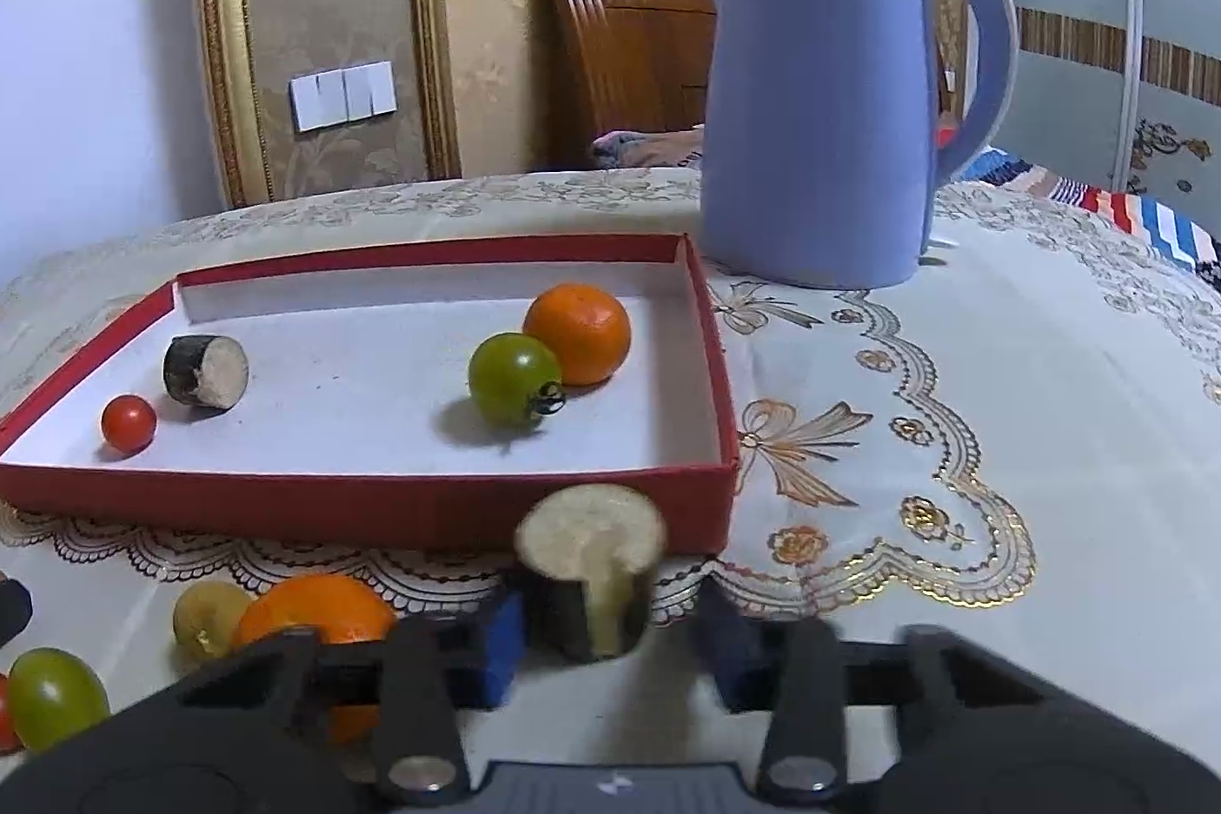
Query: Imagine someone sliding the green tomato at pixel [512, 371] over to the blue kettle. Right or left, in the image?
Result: Right
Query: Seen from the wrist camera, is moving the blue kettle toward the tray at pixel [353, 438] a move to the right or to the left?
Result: Left
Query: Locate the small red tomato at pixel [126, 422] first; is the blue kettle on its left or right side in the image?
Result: Right
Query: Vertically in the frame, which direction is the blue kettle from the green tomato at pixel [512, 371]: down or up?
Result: Up
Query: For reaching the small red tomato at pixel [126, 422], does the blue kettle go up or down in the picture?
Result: Down
